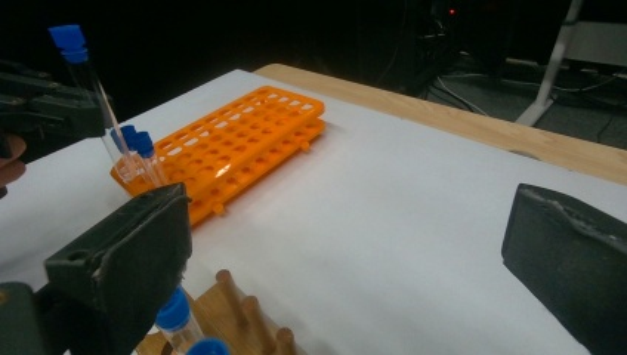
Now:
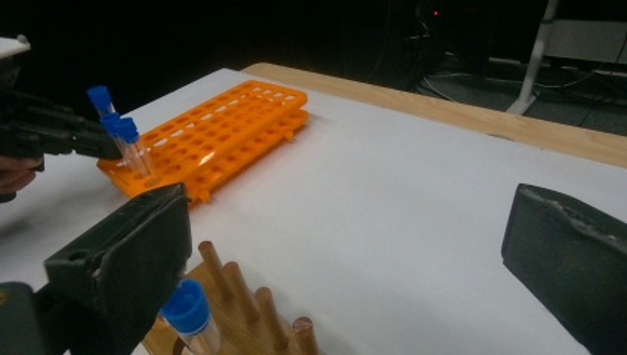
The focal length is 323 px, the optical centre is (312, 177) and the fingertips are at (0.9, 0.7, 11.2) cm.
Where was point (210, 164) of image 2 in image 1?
[226, 176]
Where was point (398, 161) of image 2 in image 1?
[418, 178]
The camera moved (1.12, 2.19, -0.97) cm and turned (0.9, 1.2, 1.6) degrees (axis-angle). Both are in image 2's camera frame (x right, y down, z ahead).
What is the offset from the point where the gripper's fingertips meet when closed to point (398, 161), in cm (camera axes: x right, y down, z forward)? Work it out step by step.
Match in image 1: (418, 178)
Lens distortion: small
Corrected for the turn = (418, 178) rotated by (-0.9, -1.2, -1.6) degrees = (411, 180)
Parallax in y = 180 - 161 = 19 px
Pixels from centre = 180 - 177 = 3 px
Depth = (focal length × move down - pixels from centre × move ahead) / parallax = (323 × 2.19 - 3 × (-0.97)) / 19 = (707.37 - (-2.91)) / 19 = 710.28 / 19 = 37.4 cm
Right of the camera = (x - centre x) × depth / focal length = (398 - 312) × 37.4 / 323 = 10.0 cm
Down from the camera = (y - centre y) × depth / focal length = (161 - 177) × 37.4 / 323 = -1.9 cm
Offset = (right, down, depth) - fingertips = (10.0, -1.9, 37.4) - (0.9, 0.7, 11.2) = (9.1, -2.6, 26.2) cm
Between the fingers? no
